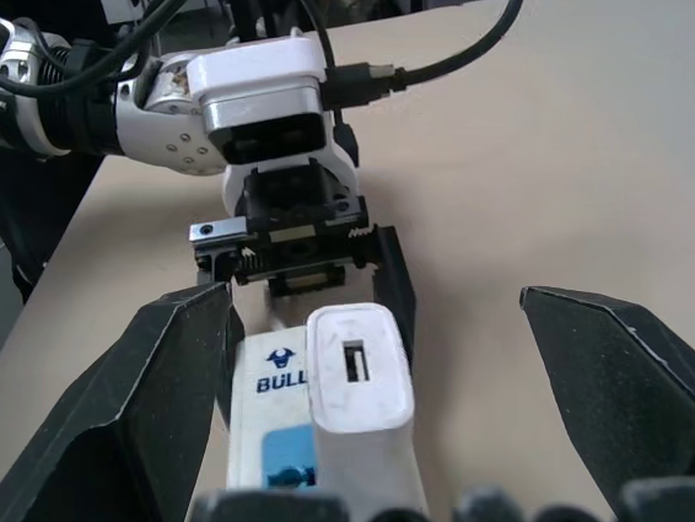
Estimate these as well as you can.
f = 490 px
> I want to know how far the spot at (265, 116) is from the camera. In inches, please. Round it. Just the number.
6
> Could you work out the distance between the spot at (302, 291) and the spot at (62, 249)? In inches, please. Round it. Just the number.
7
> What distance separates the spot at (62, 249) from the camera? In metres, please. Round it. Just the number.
0.33
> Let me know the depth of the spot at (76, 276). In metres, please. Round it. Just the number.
0.30
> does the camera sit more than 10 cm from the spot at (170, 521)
no
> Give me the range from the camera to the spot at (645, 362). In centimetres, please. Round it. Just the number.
7
